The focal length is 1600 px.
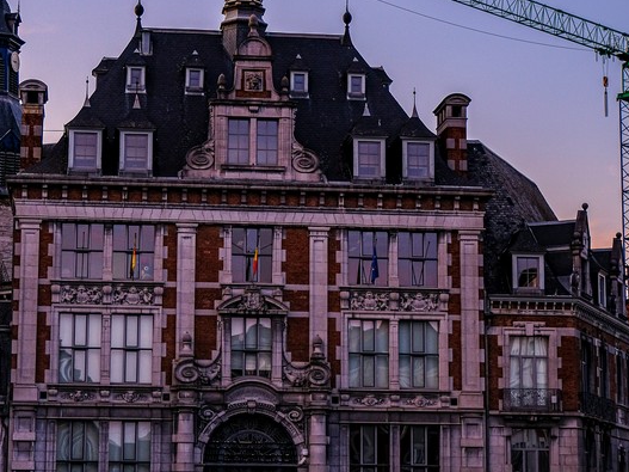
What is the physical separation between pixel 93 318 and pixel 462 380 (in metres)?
14.9

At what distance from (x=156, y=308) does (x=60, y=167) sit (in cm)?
699

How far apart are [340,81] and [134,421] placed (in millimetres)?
17306

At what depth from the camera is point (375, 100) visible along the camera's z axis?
223 feet

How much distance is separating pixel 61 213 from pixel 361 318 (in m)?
12.6

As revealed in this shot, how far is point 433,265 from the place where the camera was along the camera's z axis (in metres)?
64.6

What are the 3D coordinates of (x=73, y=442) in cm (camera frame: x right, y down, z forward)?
(-933, 799, 6157)

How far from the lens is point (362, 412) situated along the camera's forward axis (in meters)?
63.2

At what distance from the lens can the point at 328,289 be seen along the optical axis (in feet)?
209

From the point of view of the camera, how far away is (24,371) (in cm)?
6132

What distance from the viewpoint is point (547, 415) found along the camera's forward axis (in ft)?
212

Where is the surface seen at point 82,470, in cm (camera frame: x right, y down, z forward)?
(-892, 902, 6135)

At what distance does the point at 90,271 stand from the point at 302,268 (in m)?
8.42

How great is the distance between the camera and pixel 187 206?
207 feet

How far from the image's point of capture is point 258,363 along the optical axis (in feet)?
206

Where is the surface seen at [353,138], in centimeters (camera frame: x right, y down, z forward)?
(160, -399, 6503)

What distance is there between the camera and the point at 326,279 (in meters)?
63.6

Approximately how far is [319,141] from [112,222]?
953 centimetres
